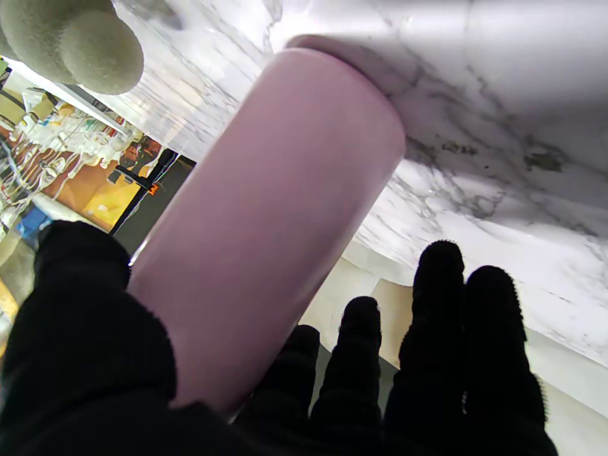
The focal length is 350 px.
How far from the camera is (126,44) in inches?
6.44

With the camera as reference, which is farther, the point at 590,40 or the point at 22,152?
the point at 22,152

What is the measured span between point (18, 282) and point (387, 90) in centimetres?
192.3

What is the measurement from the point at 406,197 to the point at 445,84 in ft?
0.36

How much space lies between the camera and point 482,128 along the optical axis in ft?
0.34

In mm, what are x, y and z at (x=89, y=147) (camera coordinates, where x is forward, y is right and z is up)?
(1772, -1025, 386)

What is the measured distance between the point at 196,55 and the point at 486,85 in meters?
0.17

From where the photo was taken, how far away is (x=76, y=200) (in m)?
1.63

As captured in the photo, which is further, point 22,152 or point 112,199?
point 22,152

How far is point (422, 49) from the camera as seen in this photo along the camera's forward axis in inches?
3.62

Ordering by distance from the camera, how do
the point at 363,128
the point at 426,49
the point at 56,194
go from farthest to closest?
the point at 56,194 → the point at 363,128 → the point at 426,49

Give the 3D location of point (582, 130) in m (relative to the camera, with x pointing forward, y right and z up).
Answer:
(0.081, 0.070, 0.024)

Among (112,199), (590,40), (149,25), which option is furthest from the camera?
(112,199)

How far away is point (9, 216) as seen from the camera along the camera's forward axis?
5.953 ft

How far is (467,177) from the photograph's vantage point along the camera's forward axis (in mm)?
137

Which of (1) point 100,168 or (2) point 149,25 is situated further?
(1) point 100,168

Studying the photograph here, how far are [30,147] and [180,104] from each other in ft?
7.15

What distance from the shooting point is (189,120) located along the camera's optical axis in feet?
1.28

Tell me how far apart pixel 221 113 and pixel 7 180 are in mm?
2269

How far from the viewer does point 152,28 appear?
20.4 cm

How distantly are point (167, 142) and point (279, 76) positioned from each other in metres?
0.77

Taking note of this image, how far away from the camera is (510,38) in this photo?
0.07 metres

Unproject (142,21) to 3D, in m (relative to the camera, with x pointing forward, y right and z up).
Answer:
(0.207, -0.090, 0.116)
